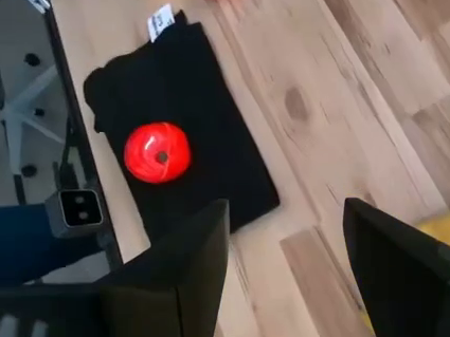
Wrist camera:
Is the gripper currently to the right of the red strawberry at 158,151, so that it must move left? yes
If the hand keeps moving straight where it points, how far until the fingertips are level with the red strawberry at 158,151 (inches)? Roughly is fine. 8 in
